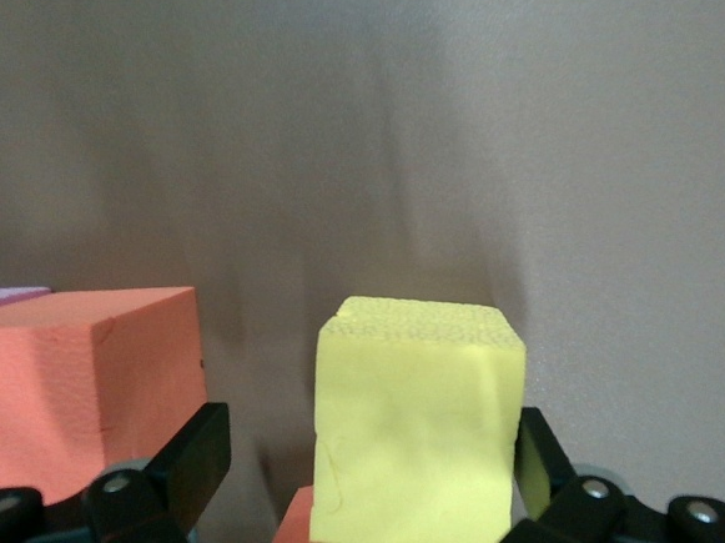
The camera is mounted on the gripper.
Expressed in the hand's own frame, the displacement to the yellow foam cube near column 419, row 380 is 1.5 centimetres to the right, 3.0 centimetres up and 3.1 centimetres back.
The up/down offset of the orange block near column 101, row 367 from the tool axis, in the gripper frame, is 3.0 centimetres up.
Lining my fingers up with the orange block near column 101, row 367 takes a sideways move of 7.6 centimetres to the left.
